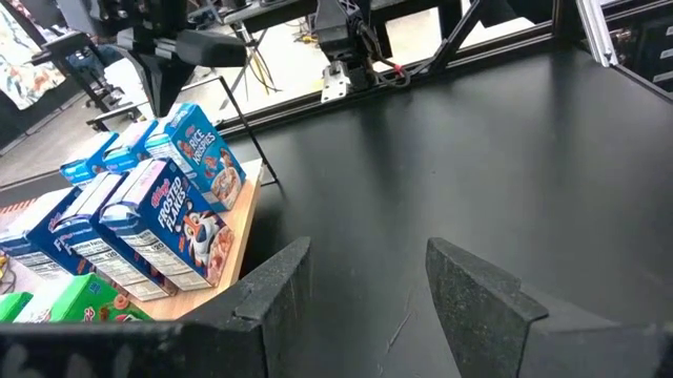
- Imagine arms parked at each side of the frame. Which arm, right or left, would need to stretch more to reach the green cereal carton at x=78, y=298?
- right
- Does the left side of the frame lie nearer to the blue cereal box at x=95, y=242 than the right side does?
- yes
